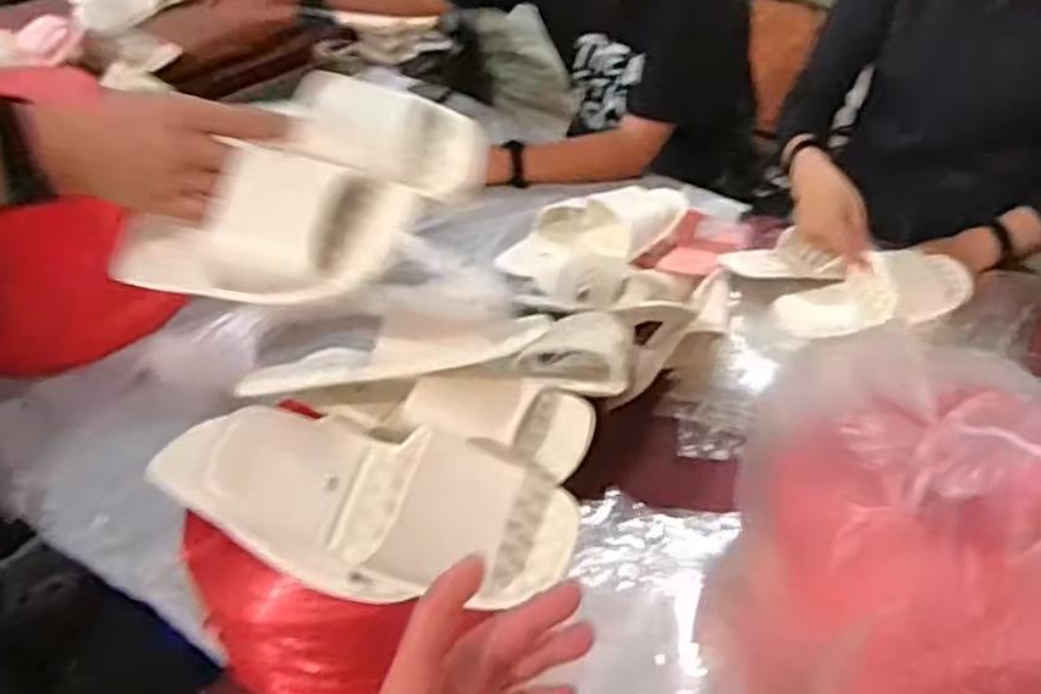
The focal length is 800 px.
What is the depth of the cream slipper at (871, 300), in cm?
94.1
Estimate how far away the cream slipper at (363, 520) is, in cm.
54.6
